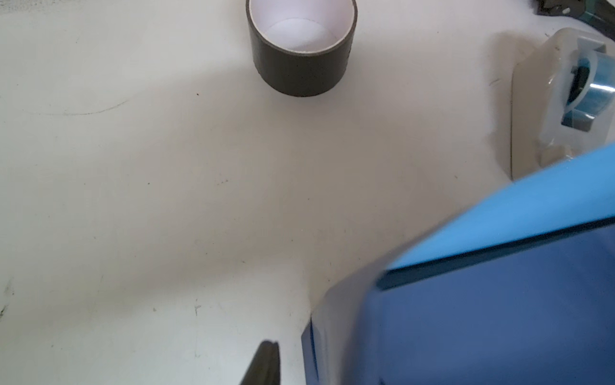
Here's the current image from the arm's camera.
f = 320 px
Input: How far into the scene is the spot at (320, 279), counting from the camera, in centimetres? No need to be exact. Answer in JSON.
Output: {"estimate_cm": 23}
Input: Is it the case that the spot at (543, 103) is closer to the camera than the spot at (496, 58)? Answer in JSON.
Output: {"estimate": true}
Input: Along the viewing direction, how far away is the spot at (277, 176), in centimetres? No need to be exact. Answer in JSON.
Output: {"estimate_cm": 25}
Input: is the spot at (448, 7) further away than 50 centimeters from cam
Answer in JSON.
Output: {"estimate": false}
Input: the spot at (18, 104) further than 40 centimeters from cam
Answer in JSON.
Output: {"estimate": false}
